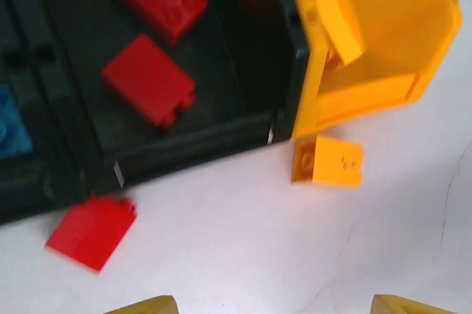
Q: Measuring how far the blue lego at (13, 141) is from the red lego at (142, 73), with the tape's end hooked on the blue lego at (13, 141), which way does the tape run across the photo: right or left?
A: right
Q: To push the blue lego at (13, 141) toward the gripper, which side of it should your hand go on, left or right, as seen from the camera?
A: left
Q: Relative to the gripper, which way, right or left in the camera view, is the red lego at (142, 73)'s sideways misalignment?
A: left
